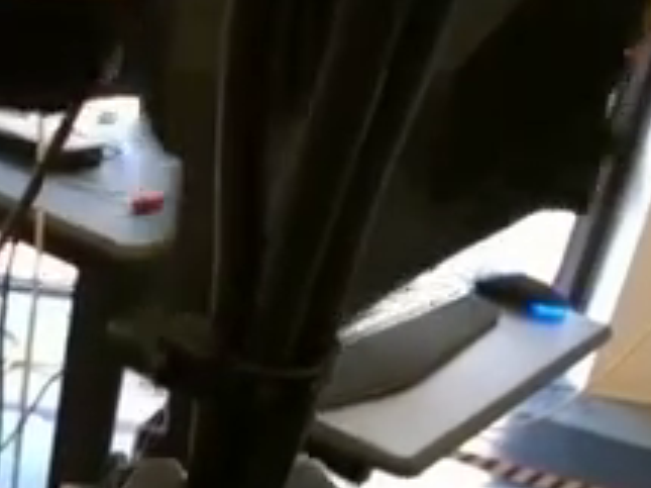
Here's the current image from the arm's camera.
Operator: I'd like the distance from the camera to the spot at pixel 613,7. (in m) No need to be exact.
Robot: 0.14
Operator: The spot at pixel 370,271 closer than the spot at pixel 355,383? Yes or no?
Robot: Yes
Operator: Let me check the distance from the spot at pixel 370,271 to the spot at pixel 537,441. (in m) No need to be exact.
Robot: 3.09
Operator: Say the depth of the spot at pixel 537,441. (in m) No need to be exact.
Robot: 3.09
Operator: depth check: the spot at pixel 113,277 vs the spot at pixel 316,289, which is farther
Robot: spot at pixel 113,277
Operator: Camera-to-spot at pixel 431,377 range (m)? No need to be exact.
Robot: 1.05
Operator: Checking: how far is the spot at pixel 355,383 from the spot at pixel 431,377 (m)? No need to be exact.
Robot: 0.12
